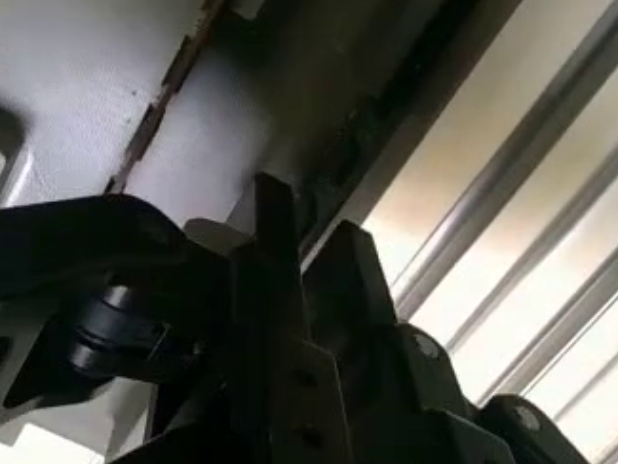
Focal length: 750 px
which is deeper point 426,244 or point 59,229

point 426,244

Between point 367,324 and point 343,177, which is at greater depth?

point 343,177

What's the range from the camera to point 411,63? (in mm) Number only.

134

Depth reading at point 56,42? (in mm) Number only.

146

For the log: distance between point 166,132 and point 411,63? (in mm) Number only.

52

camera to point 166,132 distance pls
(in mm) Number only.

154

